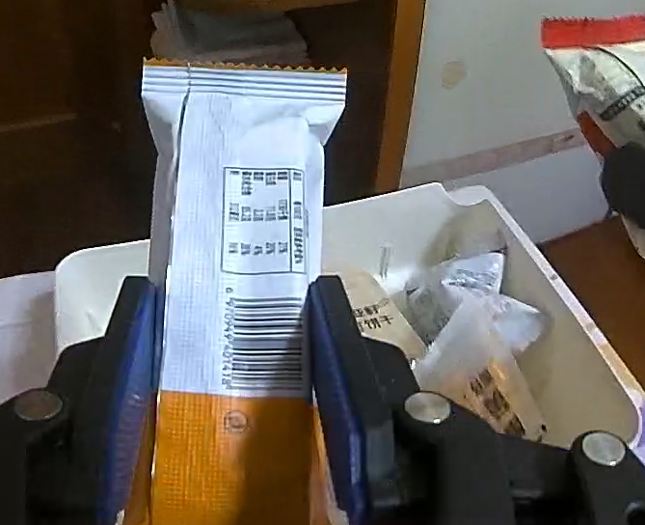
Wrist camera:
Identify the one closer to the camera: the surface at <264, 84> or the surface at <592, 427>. surface at <264, 84>
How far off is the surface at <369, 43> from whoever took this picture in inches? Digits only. 35.4
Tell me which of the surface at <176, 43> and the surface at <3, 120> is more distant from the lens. surface at <3, 120>
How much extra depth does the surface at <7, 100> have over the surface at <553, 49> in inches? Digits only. 45.1
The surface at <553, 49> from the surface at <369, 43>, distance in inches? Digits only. 31.7
